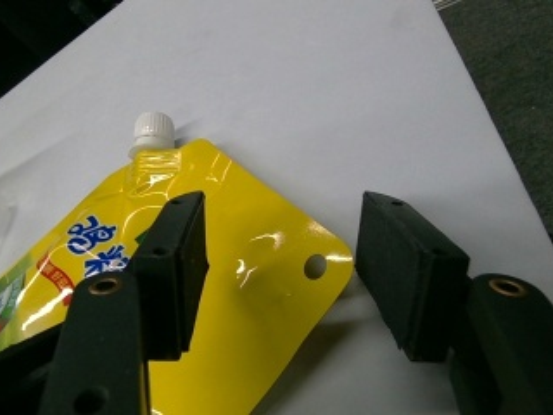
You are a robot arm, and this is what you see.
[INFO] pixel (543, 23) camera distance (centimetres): 91.4
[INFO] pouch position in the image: (246, 286)
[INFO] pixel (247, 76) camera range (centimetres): 19.6
